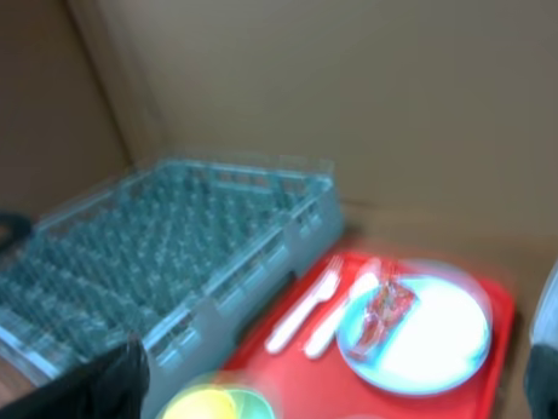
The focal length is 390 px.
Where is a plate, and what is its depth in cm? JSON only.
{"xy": [432, 353], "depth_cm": 46.8}
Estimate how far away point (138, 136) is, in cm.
101.6
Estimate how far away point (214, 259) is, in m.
0.663
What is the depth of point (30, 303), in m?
0.643
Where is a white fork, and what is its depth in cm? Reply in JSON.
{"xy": [320, 294], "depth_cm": 58.2}
